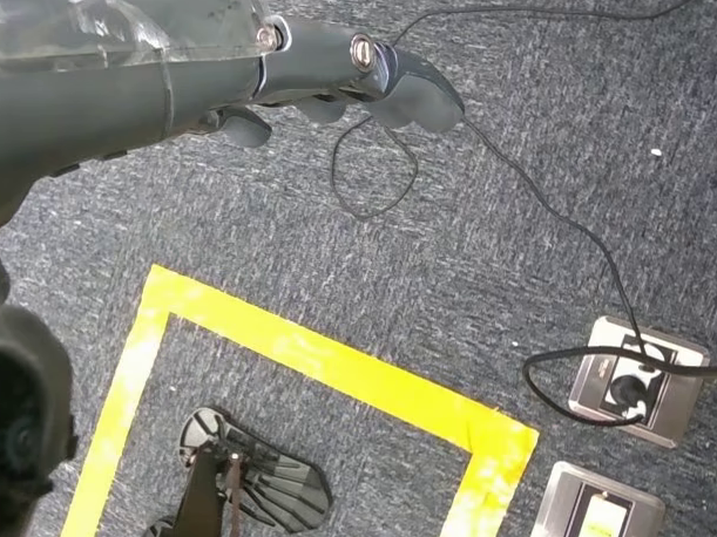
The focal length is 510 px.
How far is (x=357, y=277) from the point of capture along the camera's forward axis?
63.2 cm

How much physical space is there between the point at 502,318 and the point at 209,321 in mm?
381

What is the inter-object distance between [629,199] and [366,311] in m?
0.317

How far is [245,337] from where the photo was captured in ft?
2.190

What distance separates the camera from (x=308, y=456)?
63.3cm

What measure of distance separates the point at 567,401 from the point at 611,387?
0.154ft

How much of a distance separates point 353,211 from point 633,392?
1.201ft

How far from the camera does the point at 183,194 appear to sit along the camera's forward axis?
2.325 ft

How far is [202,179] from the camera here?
702mm

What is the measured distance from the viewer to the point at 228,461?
2.035 ft

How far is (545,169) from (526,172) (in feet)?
0.066

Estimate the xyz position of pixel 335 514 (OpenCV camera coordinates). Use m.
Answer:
(-0.030, 0.302, 0.621)

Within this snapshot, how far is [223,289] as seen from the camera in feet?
2.235

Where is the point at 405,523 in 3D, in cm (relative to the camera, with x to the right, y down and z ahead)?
(5.4, 30.0, 59.9)

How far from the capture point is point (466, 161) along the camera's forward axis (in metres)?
0.606

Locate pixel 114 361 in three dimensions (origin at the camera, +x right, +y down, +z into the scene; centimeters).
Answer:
(-35.8, 13.7, 72.2)

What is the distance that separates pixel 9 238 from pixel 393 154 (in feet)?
2.094

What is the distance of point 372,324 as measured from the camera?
623 millimetres
